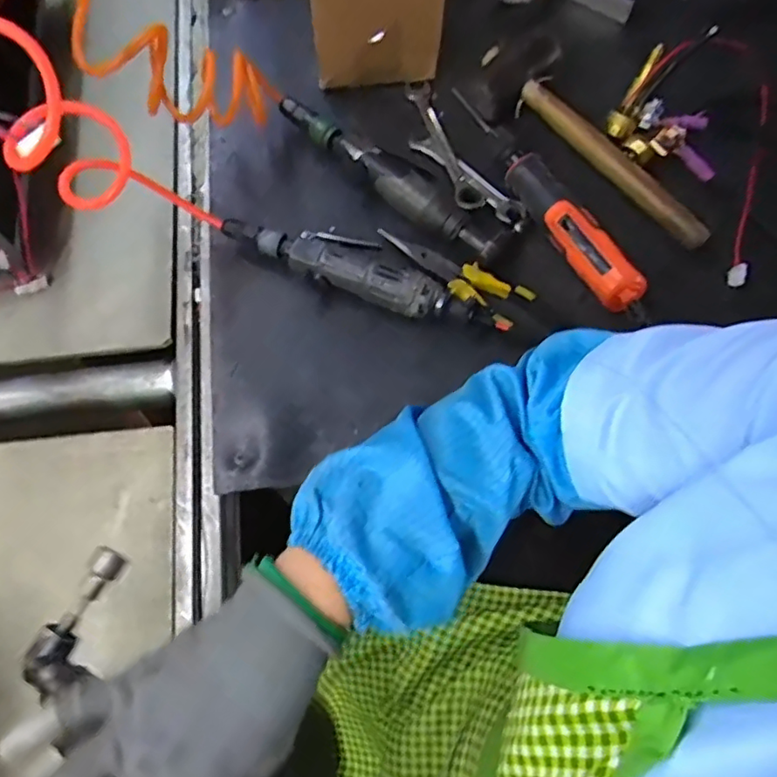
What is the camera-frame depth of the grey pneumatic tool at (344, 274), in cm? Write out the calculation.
Edge pixels: (241, 222), (492, 326)
True size parallel to the image plane ≈ 25.9 cm
Size in pixels = √((492 − 241)² + (326 − 222)²) = 272 px
Focal length ≈ 580 px
Distance from the camera = focal length × true size ÷ size in pixels = 580 × 25.9 ÷ 272 = 55.2 cm
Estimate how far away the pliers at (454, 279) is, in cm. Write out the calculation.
Edge pixels: (378, 228), (530, 302)
True size parallel to the image plane ≈ 16.3 cm
Size in pixels = √((530 − 378)² + (302 − 228)²) = 169 px
Distance from the camera = focal length × true size ÷ size in pixels = 580 × 16.3 ÷ 169 = 55.9 cm
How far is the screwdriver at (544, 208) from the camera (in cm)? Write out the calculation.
Edge pixels: (453, 88), (635, 306)
True size parallel to the image plane ≈ 28.0 cm
Size in pixels = √((635 − 453)² + (306 − 88)²) = 284 px
Distance from the camera = focal length × true size ÷ size in pixels = 580 × 28.0 ÷ 284 = 57.2 cm
